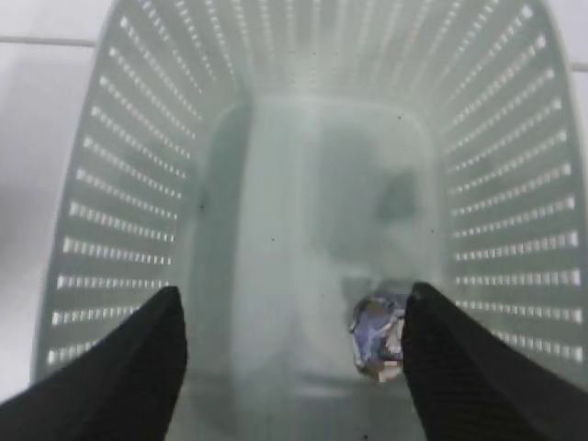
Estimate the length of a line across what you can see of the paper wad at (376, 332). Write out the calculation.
Real span ≈ 4.0 cm
Opposite edges: (373, 379), (380, 289)
Span in the image = √((380 − 373)² + (379 − 289)²) = 90 px
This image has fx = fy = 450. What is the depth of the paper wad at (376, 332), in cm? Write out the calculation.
Depth = focal length × real span ÷ span in the image = 450 × 4.0 ÷ 90 = 20.0 cm
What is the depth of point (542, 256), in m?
0.153
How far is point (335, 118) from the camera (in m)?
0.234
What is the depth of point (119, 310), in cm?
17.3
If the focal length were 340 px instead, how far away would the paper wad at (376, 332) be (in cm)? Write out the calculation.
Depth = focal length × real span ÷ span in the image = 340 × 4.0 ÷ 90 = 15.1 cm
